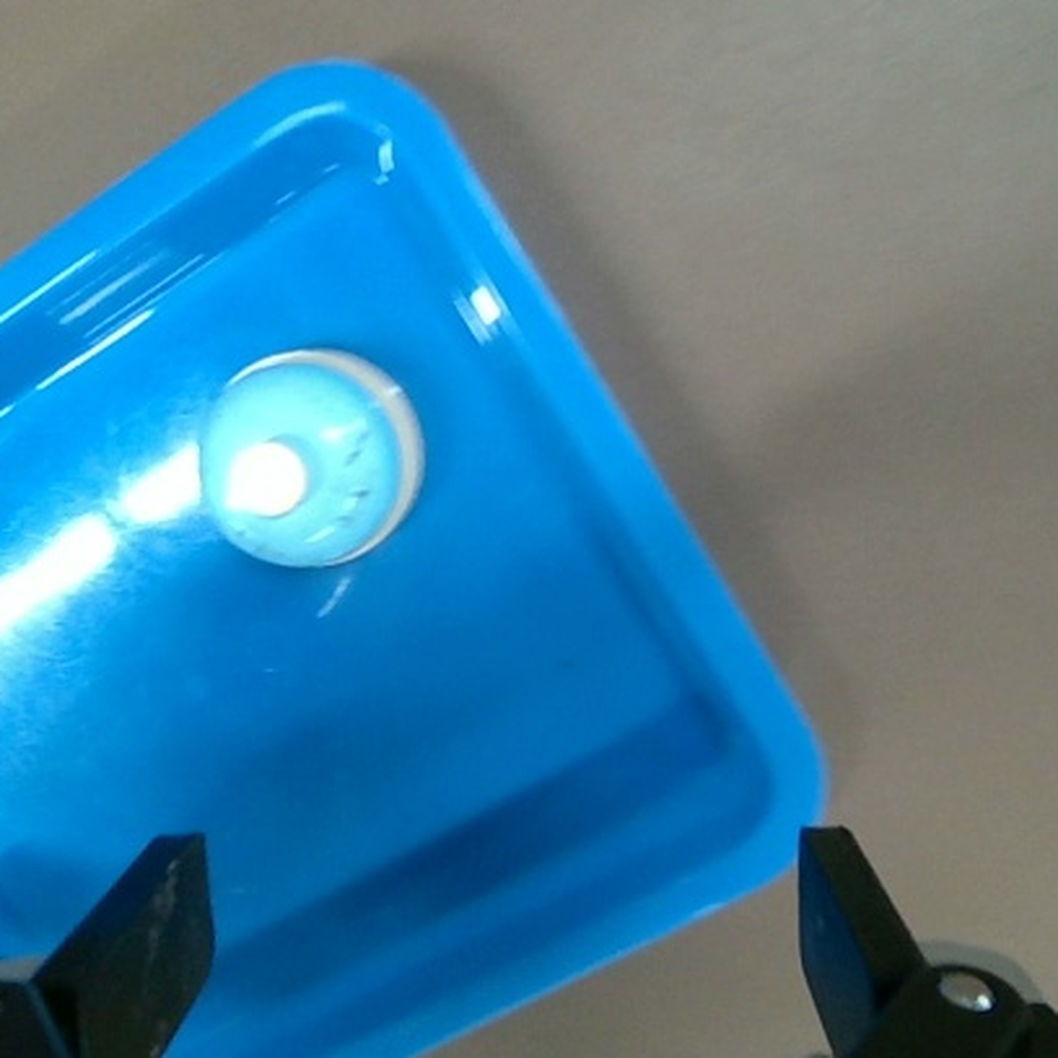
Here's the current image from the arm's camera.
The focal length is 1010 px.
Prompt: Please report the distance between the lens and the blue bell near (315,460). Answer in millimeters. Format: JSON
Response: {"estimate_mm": 269}

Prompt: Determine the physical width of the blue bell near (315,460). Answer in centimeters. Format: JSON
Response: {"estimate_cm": 6.2}

